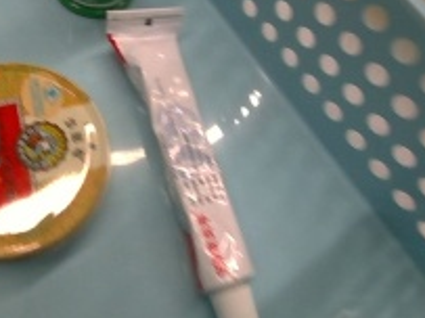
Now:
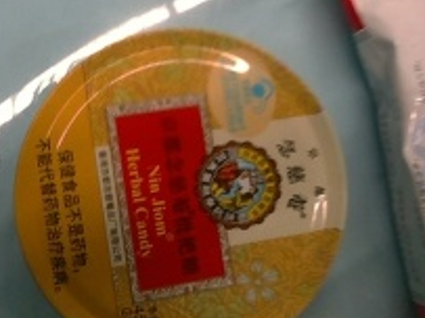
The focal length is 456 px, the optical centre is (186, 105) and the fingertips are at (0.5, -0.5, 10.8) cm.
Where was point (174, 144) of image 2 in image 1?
[0, 126]
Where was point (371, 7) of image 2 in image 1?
[129, 50]
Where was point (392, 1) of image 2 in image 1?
[142, 46]
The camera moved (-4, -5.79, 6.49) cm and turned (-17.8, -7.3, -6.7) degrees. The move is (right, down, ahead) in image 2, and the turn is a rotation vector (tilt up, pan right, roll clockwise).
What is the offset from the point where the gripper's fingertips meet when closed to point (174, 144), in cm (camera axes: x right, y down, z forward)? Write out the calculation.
Match in image 1: (0, 126)
Lens distortion: small
With the camera's turn undone = (0, 126) rotated by (17.8, 7.3, 6.7) degrees = (66, -35)
Disparity in y = -35 - 144 = -179 px
Pixels from centre = -35 - 105 = -140 px
Depth = (focal length * move down - pixels from centre * move ahead) / disparity = (456 * (-5.79) - (-140) * 6.49) / (-179) = (-2640.24 - (-908.6)) / (-179) = -1731.64 / (-179) = 9.7 cm
Right of the camera = (x - centre x) * depth / focal length = (174 - 186) * 9.7 / 456 = -0.3 cm
Down from the camera = (y - centre y) * depth / focal length = (144 - 105) * 9.7 / 456 = 0.8 cm
From the fingertips = (right, down, depth) - fingertips = (-0.3, 0.8, 9.7) - (0.5, -0.5, 10.8) = (-0.8, 1.3, -1.1) cm
Would the fingertips close on that exact spot? yes
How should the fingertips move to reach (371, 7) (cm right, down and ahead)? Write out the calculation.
Match in image 1: (129, 50)
Lens distortion: small
With the camera's turn undone = (129, 50) rotated by (17.8, 7.3, 6.7) degrees = (201, -107)
Disparity in x = 201 - 371 = -170 px
Pixels from centre = 201 - 186 = 15 px
Depth = (focal length * move right - pixels from centre * move ahead) / disparity = (456 * (-4) - 15 * 6.49) / (-170) = (-1824 - 97.35) / (-170) = -1921.35 / (-170) = 11.3 cm
Right of the camera = (x - centre x) * depth / focal length = (371 - 186) * 11.3 / 456 = 4.6 cm
Down from the camera = (y - centre y) * depth / focal length = (7 - 105) * 11.3 / 456 = -2.4 cm
From the fingertips = (right, down, depth) - fingertips = (4.6, -2.4, 11.3) - (0.5, -0.5, 10.8) = (4.1, -1.9, 0.5) cm
Would the fingertips close on that exact spot? maybe
